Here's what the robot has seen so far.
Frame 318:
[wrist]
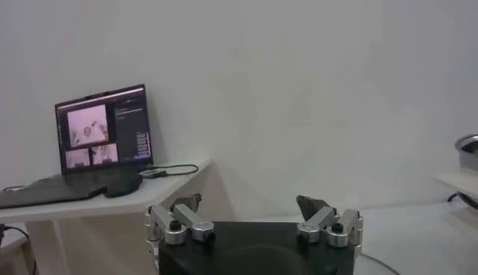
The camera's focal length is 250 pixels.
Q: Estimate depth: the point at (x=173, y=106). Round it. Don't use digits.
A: Seventy-eight centimetres
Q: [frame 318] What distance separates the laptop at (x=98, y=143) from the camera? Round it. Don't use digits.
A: Eighty-one centimetres
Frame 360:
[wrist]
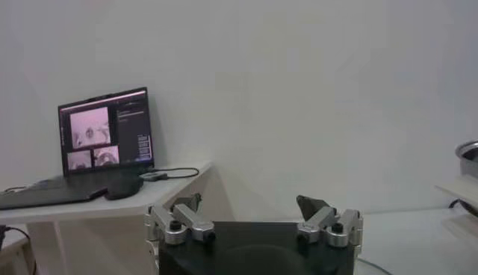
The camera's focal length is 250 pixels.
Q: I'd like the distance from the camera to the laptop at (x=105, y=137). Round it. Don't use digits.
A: Eighty-one centimetres
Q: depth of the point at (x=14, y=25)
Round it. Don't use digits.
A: Eighty-nine centimetres
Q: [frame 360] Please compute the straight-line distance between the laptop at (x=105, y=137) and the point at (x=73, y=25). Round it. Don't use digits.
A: Forty-one centimetres
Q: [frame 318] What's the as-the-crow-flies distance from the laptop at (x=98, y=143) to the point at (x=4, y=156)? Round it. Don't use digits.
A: Fifty centimetres
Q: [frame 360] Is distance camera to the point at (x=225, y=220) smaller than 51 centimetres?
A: Nope
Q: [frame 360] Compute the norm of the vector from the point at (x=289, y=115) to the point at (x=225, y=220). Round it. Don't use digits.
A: Thirty-nine centimetres
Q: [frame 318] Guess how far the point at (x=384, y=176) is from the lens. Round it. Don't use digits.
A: Sixty-six centimetres
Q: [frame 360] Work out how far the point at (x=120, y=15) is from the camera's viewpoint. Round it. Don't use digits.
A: Seventy-nine centimetres
